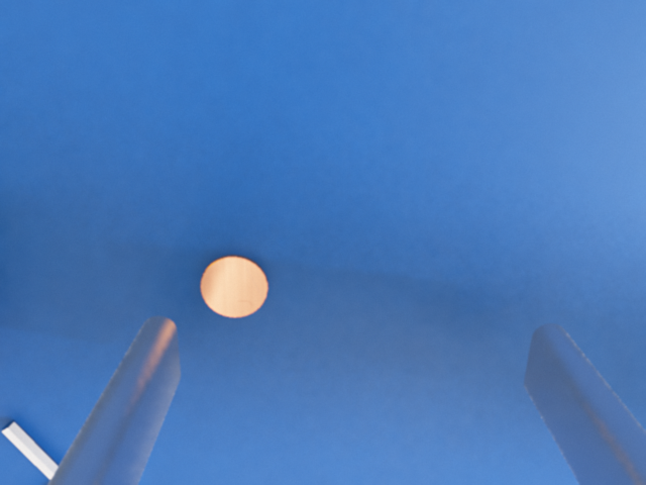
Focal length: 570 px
checking depth order, the spot at x=472, y=444 or the spot at x=498, y=131 nearer the camera? -> The spot at x=498, y=131
How far does the camera sit from the coin near x=234, y=286? In millimetres, please. -> 153 millimeters
does the spot at x=306, y=194 exceed 360 millimeters in distance from the camera -> No
If you measured straight from the coin near x=234, y=286 to the spot at x=310, y=465 with a ruler, what would you get? In millimetres, please. -> 67 millimeters
